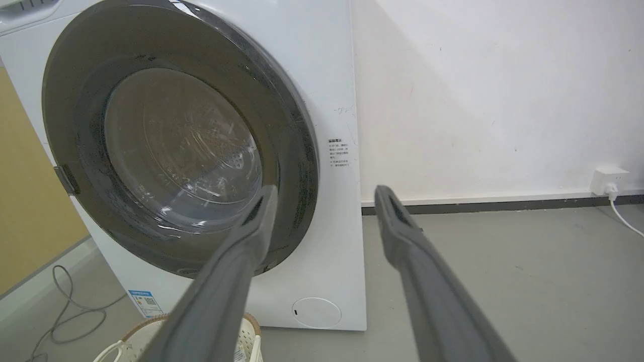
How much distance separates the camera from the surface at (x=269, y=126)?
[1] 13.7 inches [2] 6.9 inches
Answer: [1] 13.7 inches
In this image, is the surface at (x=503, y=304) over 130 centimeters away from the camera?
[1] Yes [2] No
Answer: [2] No
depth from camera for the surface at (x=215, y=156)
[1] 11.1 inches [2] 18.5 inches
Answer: [2] 18.5 inches
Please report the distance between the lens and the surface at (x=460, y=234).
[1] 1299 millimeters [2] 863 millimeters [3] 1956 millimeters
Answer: [2] 863 millimeters
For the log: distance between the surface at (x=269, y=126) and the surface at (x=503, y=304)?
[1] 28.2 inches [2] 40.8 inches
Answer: [1] 28.2 inches
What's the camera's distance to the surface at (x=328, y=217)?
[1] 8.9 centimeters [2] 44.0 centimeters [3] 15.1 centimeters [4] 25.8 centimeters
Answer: [2] 44.0 centimeters
